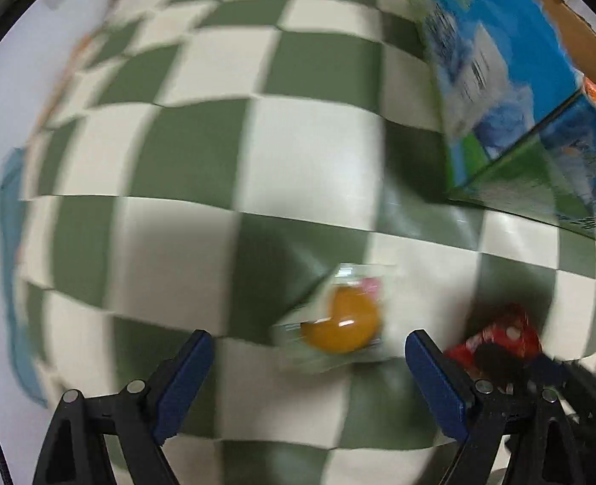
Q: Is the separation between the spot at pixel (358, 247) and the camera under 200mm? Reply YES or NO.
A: YES
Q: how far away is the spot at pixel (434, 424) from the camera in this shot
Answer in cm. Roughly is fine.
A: Maybe 13cm.
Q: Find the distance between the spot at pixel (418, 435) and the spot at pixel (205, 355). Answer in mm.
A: Looks like 154mm.
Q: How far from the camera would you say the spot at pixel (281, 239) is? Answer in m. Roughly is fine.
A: 0.14m.
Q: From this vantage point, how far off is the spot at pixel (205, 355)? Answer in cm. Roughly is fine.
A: The spot at pixel (205, 355) sits about 10cm away.
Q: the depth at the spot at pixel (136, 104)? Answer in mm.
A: 147mm from the camera.
